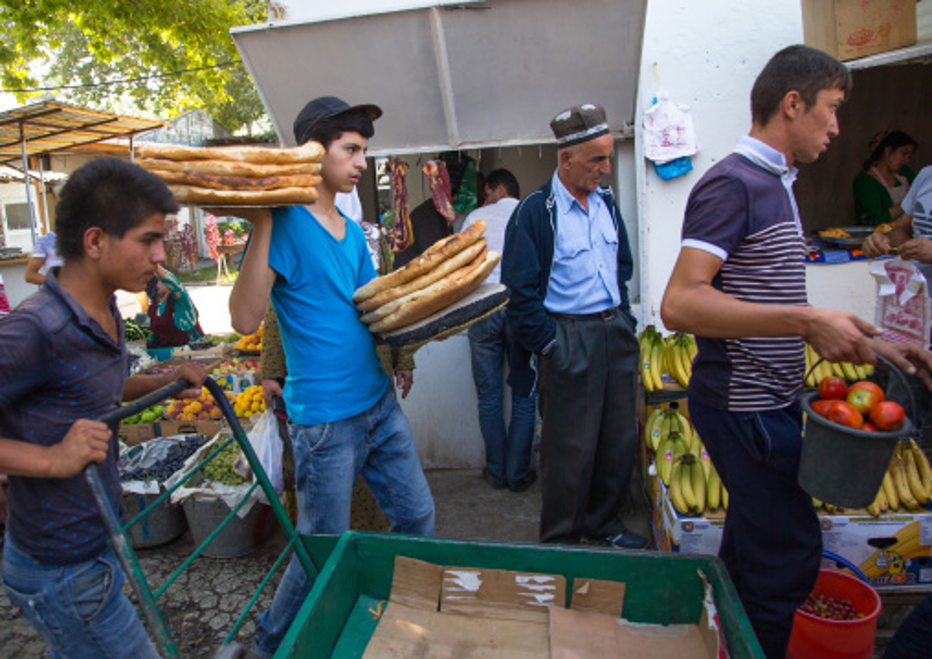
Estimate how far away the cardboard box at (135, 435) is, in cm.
468.0
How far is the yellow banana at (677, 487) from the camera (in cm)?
322.8
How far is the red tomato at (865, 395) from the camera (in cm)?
189.0
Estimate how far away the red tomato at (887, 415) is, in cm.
180.0
